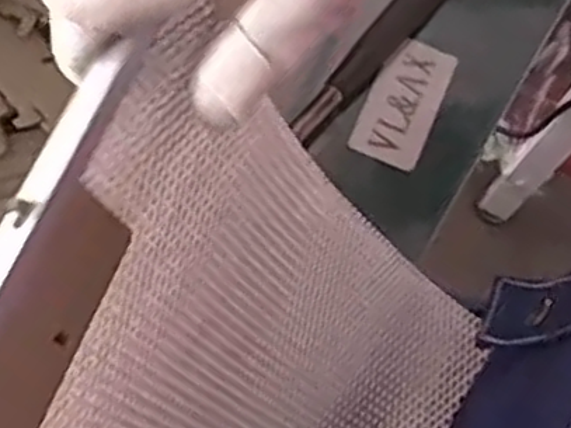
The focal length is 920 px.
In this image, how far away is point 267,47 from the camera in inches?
10.96

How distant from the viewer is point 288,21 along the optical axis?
27.7 centimetres

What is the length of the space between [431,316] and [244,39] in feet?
0.90

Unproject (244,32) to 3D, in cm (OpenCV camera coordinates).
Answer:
(-1.2, -5.6, 27.8)

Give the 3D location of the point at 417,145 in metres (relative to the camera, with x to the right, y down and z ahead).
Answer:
(0.076, -0.040, 0.532)

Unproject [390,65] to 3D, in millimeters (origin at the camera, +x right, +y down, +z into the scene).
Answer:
(62, -88, 540)

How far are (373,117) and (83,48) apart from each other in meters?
0.28

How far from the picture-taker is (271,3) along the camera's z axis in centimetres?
27.6

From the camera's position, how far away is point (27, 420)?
0.29 metres

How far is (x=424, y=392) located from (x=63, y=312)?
27.5cm

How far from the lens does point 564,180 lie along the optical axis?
113.7cm

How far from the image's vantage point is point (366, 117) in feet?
1.73

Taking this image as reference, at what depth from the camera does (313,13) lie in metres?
0.28

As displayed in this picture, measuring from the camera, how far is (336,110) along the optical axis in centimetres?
52.1

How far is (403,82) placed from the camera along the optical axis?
0.54 metres

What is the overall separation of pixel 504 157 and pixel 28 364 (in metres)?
0.96
